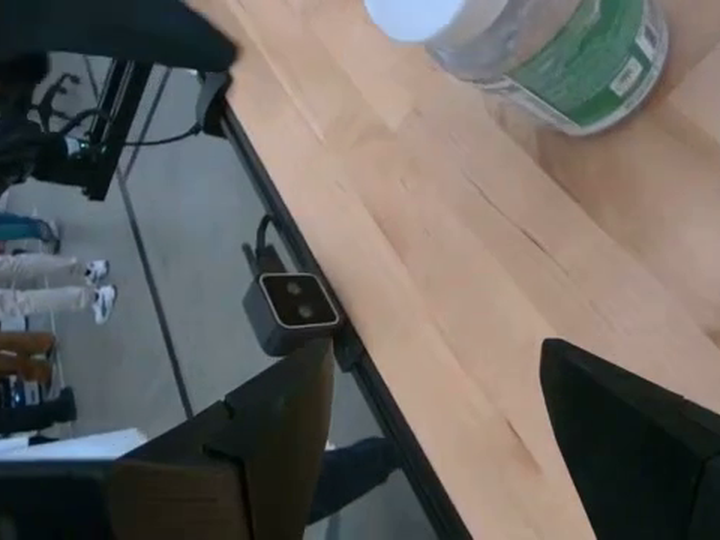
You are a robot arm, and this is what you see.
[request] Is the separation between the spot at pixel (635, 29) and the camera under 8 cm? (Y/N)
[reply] N
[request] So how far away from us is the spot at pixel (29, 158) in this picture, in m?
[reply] 0.639 m
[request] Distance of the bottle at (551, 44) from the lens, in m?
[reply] 0.142 m
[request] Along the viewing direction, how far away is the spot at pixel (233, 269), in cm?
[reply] 200.2 cm
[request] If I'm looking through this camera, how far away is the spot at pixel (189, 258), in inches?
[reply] 90.1 in
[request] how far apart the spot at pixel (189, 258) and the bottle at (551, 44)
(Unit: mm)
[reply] 2303 mm
